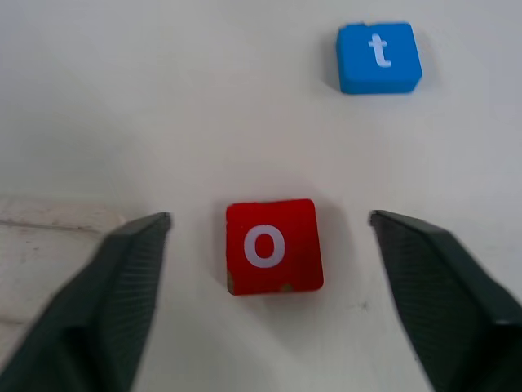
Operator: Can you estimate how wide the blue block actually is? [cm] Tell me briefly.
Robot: Approximately 3.3 centimetres.
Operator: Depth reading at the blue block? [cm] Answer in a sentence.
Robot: The depth is 13.3 centimetres.
